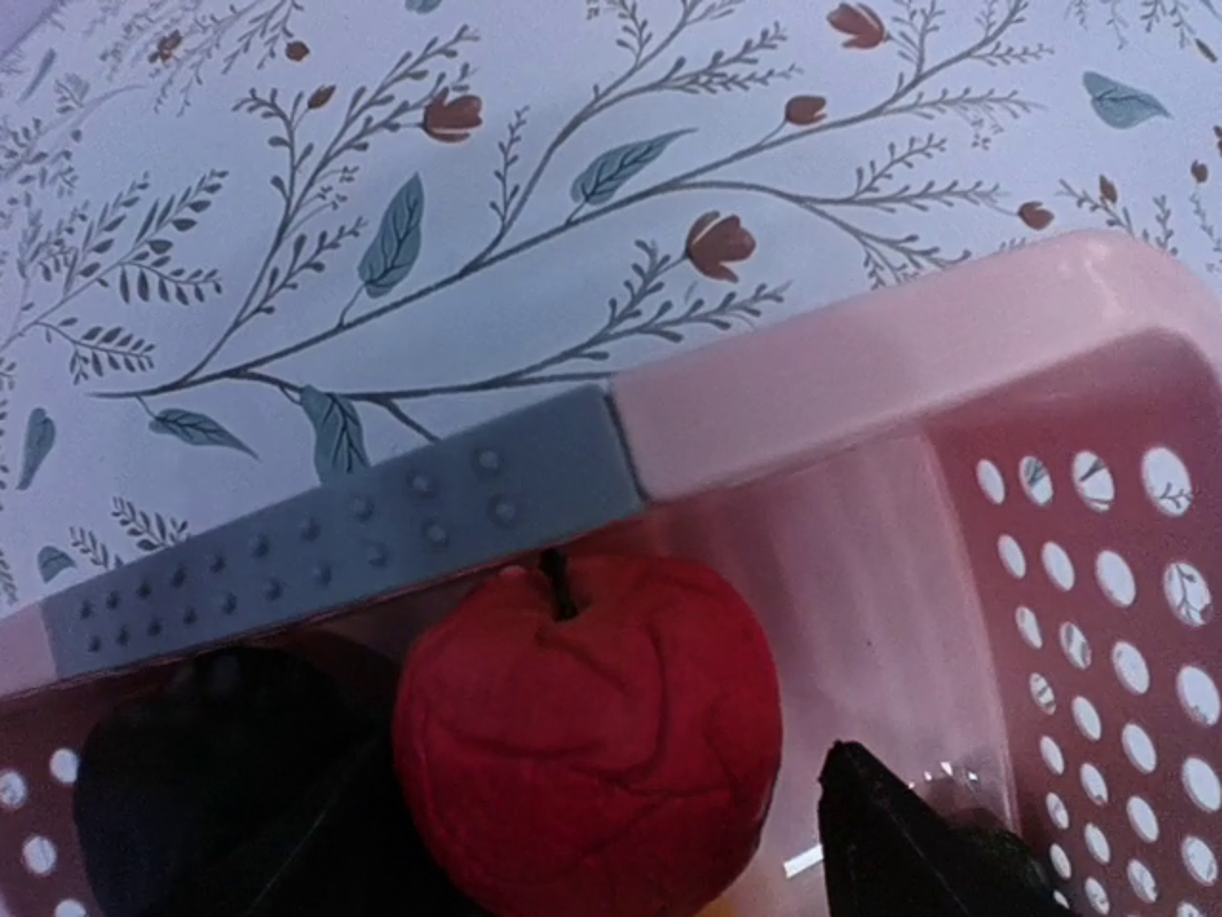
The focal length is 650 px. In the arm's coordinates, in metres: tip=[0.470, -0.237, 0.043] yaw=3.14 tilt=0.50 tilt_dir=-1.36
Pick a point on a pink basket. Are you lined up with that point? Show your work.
Pink basket: pixel (951, 476)
Spot straight below the gripper: (607, 779)
Error right in the picture: about 0.066 m
Error up in the picture: about 0.047 m
Picture right, in the arm's axes = (cos(yaw), sin(yaw)) = (cos(3.14), sin(3.14)) = (-1.000, 0.002)
Picture up, in the arm's axes = (-sin(yaw), cos(yaw)) = (-0.002, -1.000)
Move = error right * picture right + error up * picture up = 0.066 * (-1.000, 0.002) + 0.047 * (-0.002, -1.000) = (-0.066, -0.047) m
New position = tip + move = (0.470, -0.237) + (-0.066, -0.047) = (0.404, -0.284) m
Length of the move = sqrt((-0.066)^2 + (-0.047)^2) = 0.081 m
Lined up (within 0.02 m)? 0.081 >= 0.02, so no
